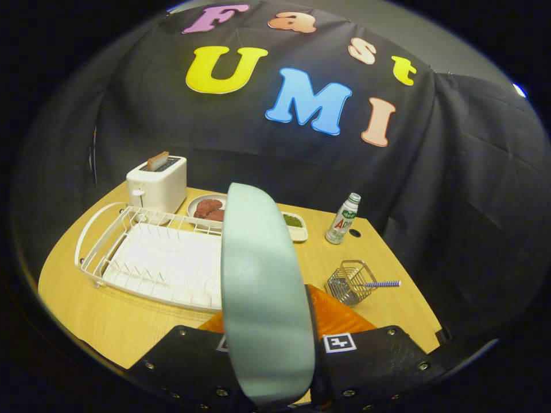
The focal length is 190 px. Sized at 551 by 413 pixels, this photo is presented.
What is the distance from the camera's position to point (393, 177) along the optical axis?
2.996 feet

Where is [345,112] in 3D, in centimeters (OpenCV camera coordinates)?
(31.9, -51.3, 73.9)

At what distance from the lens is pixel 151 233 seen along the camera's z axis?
0.407m

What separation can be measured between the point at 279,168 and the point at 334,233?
438mm

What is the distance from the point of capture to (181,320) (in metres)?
0.233

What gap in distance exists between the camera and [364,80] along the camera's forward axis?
2.125 ft

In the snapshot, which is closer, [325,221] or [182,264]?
[182,264]

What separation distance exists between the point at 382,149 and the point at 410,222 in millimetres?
484

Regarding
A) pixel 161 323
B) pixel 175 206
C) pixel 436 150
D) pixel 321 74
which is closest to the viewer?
pixel 161 323

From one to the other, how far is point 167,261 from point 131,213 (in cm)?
19.1

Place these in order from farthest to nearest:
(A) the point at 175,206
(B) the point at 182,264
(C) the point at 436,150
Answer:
1. (C) the point at 436,150
2. (A) the point at 175,206
3. (B) the point at 182,264

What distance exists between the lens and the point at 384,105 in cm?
72.2

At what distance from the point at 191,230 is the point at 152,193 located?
0.158 metres

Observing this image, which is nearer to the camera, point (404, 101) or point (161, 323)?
point (161, 323)

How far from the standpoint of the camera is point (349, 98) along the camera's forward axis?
70.4cm

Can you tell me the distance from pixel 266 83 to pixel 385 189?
0.889m

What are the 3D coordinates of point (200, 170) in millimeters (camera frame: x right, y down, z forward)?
(-334, -182, 770)

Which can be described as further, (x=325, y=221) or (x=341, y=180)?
(x=341, y=180)

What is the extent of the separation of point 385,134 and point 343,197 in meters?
0.471

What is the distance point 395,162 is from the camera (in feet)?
2.857

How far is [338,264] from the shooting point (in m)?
0.489

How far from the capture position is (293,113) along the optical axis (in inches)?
28.23

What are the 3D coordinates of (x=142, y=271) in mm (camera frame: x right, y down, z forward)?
(-287, 151, 303)
